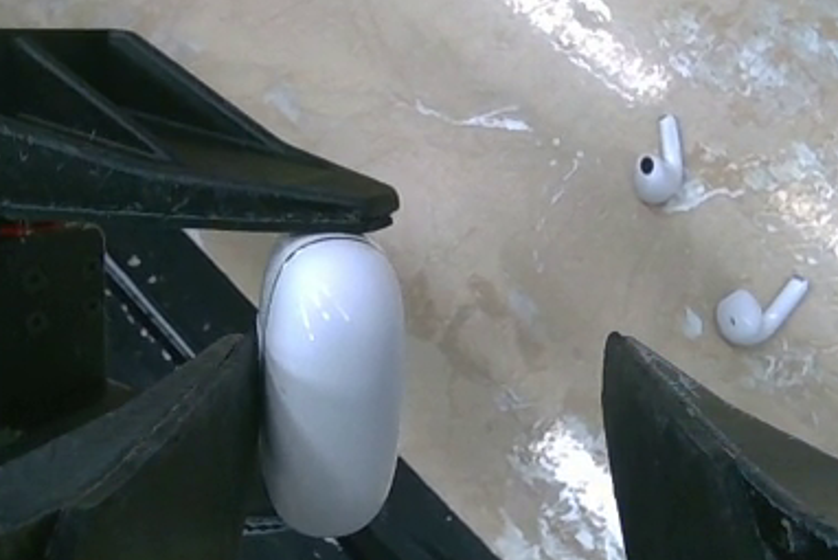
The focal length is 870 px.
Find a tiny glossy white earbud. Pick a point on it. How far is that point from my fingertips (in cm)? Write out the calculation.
Where the fingertips would meet: at (432, 354), depth: about 14.9 cm
Tiny glossy white earbud: at (746, 323), depth: about 27.8 cm
Ahead = object depth - fingertip depth = 27.8 - 14.9 = 12.9 cm
Right of the fingertips: about 10.0 cm
Down from the fingertips: about 0.6 cm
Straight-line distance = sqrt(ahead^2 + right^2 + down^2) = sqrt(12.9^2 + 10.0^2 + 0.6^2) = 16.3 cm
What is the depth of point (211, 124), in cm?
16.7
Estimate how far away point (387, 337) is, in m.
0.143
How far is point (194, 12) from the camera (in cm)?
37.2
